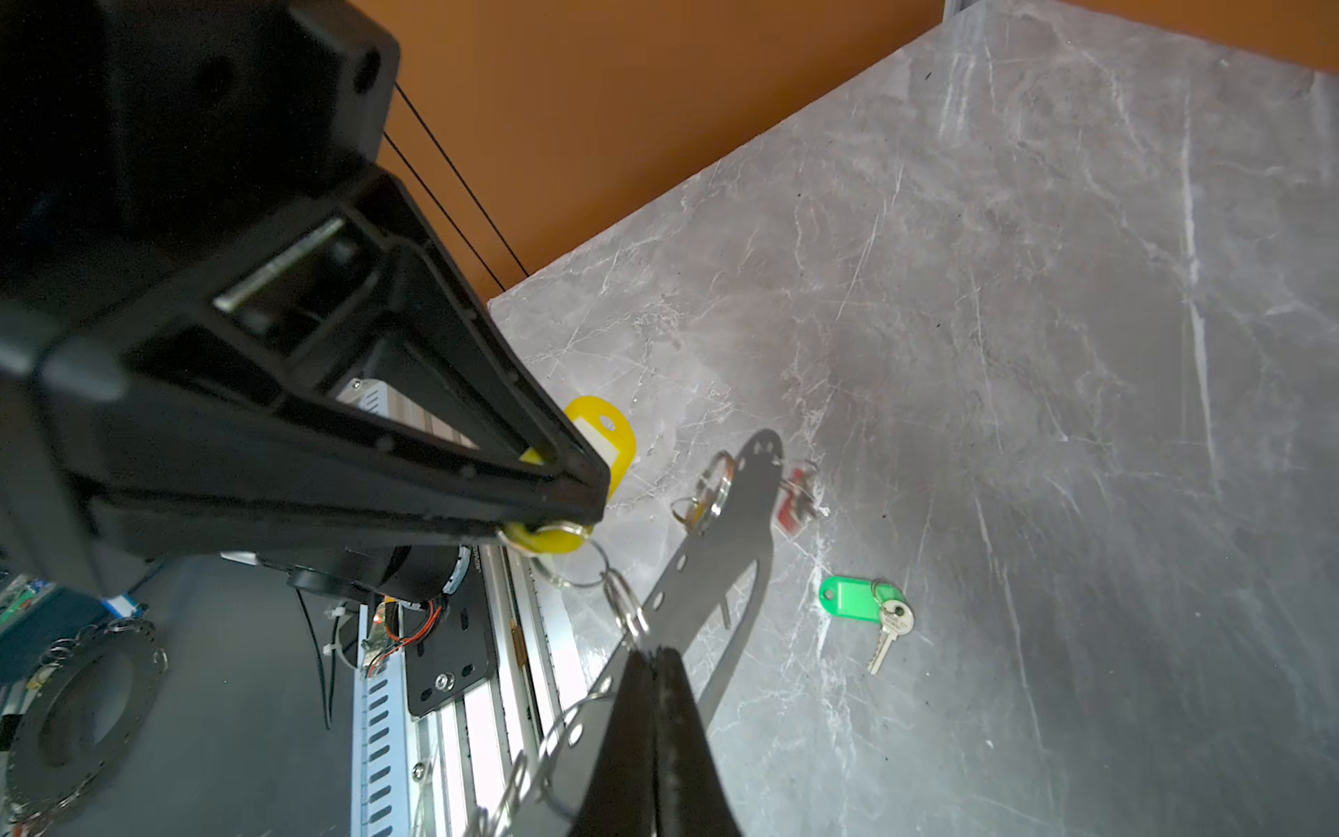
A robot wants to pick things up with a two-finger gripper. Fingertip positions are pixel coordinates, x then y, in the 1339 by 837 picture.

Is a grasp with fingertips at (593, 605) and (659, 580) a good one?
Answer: Yes

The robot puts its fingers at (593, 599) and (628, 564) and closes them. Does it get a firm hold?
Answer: No

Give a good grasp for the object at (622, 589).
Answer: [[612, 627], [650, 587]]

